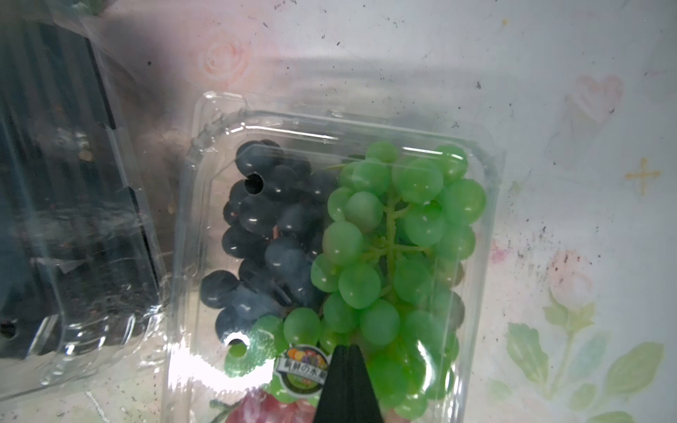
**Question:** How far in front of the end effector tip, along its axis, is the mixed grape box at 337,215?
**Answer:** Still 1.8 in.

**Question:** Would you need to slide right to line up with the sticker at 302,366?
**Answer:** no

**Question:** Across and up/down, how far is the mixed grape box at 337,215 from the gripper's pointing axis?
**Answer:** You'd move 0.1 in to the left and 1.4 in up.

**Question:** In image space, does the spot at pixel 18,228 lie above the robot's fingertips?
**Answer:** Yes.

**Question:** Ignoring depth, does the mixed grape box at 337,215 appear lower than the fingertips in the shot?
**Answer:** No.

